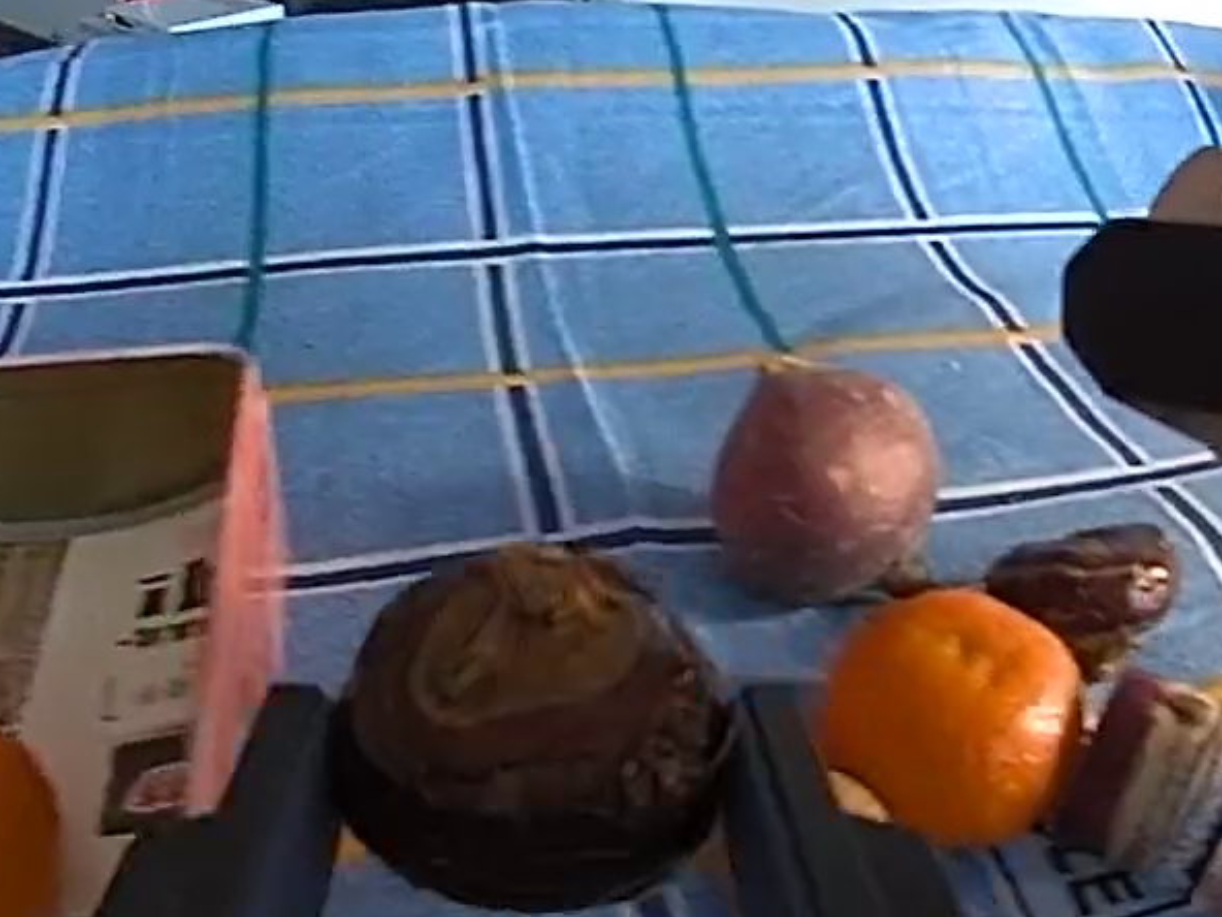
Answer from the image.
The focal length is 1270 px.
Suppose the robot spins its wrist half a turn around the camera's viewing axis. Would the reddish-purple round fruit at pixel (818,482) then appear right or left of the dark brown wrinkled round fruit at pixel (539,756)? Left
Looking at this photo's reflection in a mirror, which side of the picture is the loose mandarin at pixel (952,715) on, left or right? Left
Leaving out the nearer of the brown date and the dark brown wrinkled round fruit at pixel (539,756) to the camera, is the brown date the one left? Yes
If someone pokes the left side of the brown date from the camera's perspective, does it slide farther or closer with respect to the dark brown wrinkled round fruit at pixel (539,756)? Farther
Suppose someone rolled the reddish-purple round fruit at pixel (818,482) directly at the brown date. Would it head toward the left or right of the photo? Right
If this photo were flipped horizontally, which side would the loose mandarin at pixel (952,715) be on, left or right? Left
